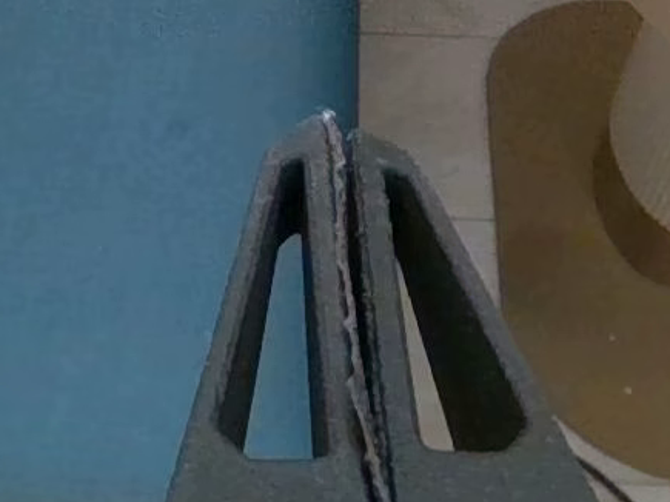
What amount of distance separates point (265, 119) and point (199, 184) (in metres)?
0.075

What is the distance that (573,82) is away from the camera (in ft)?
4.346

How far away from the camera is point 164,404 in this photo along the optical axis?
0.597 metres

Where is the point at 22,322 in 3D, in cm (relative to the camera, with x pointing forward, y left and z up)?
(62.1, 19.5, -4.4)

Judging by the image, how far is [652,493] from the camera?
103.5 centimetres

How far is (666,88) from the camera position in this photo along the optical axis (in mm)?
979

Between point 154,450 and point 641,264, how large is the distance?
725 mm

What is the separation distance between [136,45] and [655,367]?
646 millimetres

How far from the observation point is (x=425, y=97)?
1.301 m

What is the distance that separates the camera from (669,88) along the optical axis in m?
0.974

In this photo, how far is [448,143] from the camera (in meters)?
1.258

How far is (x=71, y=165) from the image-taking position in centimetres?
69.3

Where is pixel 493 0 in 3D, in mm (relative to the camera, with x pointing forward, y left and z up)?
(1410, -217, 347)

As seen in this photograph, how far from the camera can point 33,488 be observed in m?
0.572

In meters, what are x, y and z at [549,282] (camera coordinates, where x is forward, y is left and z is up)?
(1.147, -0.233, -0.032)

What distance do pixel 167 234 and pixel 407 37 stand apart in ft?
2.556
